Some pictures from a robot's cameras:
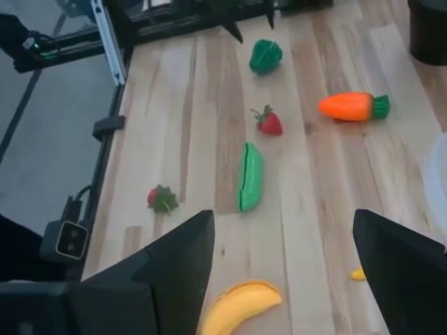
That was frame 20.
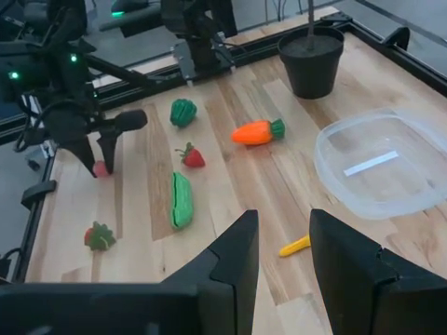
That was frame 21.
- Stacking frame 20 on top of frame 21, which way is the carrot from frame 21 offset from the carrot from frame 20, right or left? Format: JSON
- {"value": "left"}
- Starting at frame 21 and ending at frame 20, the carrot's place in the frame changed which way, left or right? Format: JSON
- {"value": "right"}
